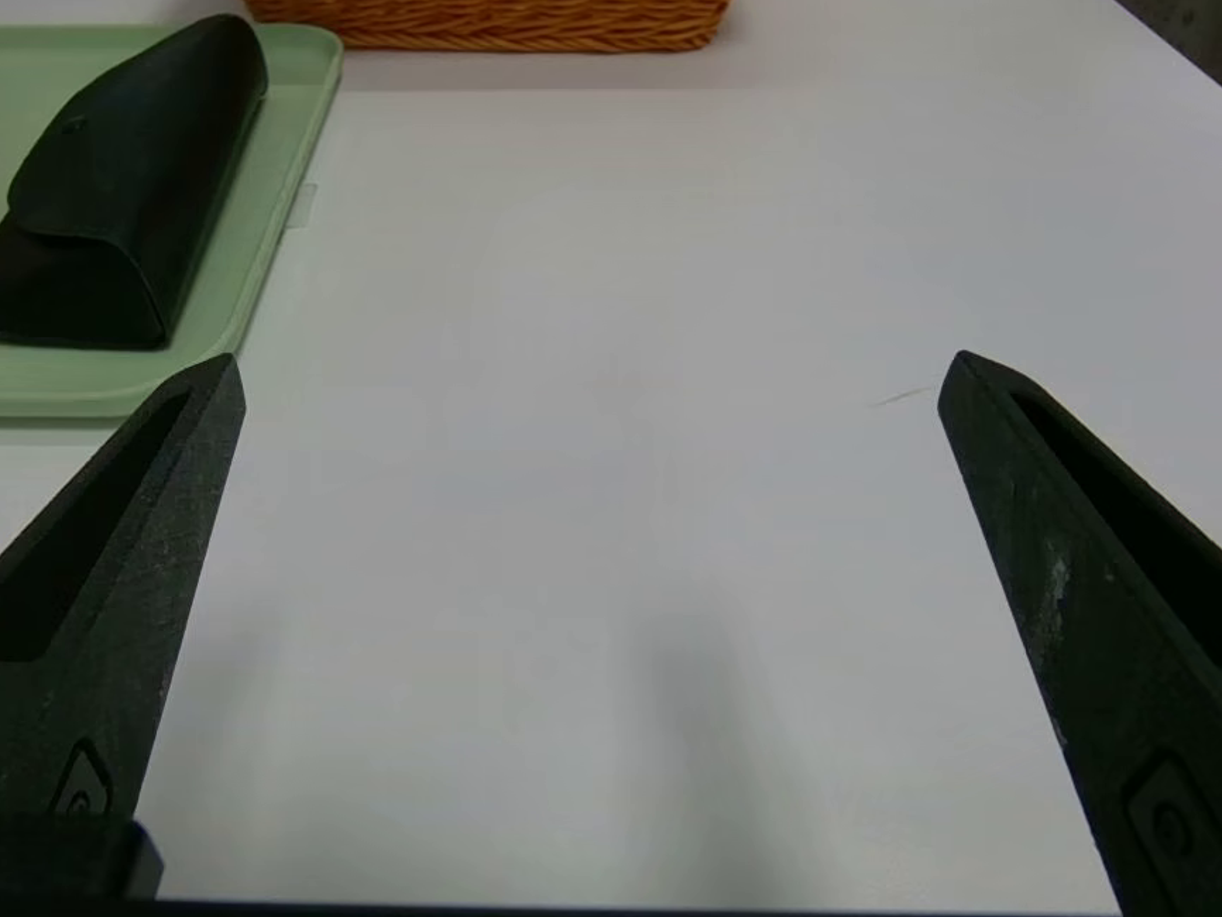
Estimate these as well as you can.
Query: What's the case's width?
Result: 68 millimeters
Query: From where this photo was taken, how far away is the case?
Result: 282 millimeters
